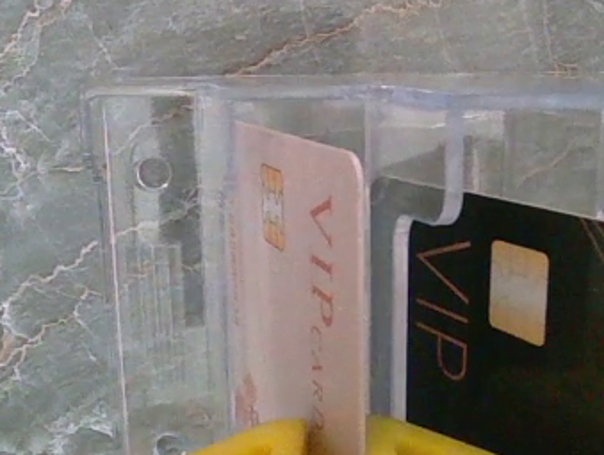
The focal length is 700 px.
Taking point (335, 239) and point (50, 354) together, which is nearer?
point (335, 239)

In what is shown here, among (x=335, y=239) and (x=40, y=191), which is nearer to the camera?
(x=335, y=239)

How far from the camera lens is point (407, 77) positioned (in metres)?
0.14

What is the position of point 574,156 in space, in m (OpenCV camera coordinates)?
(0.059, -0.015, 0.147)

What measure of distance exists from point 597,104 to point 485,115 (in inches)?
0.96

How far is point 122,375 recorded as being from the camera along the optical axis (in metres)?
0.16

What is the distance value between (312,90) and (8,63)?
6.2 centimetres

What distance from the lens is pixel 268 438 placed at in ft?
0.28

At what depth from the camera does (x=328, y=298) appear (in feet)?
0.27

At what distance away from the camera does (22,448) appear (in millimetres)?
160

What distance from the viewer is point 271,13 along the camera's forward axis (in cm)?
13.9

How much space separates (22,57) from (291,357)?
0.09 meters

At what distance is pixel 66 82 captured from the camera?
14.1cm

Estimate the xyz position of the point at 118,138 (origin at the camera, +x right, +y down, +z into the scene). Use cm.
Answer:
(-3.8, -1.8, 14.4)

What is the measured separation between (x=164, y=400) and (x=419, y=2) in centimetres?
10.2

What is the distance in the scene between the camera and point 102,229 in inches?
5.85

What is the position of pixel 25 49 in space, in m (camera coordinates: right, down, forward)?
(-0.055, -0.036, 0.140)

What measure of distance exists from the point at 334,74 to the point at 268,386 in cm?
6.7

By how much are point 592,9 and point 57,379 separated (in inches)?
5.48

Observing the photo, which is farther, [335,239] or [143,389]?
[143,389]

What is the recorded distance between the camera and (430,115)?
0.474 feet
